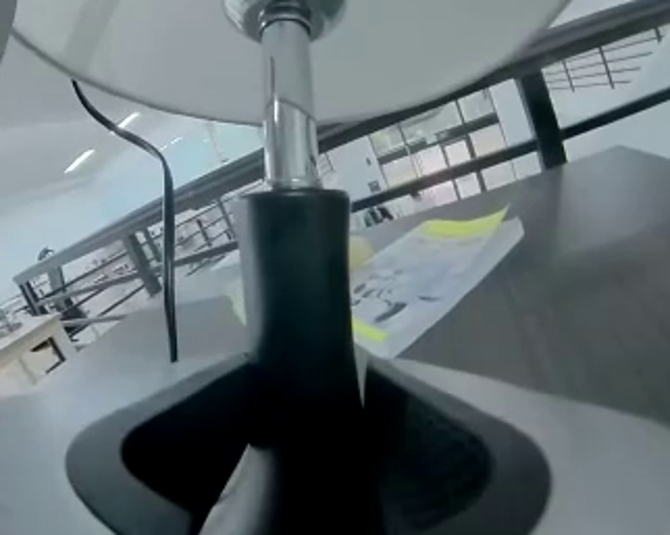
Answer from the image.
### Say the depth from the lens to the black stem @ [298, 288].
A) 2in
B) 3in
B)

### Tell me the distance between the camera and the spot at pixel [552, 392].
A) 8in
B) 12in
A)

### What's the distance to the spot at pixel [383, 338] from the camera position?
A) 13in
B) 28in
A)

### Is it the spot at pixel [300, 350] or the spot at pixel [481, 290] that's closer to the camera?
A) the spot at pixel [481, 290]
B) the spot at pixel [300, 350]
B)

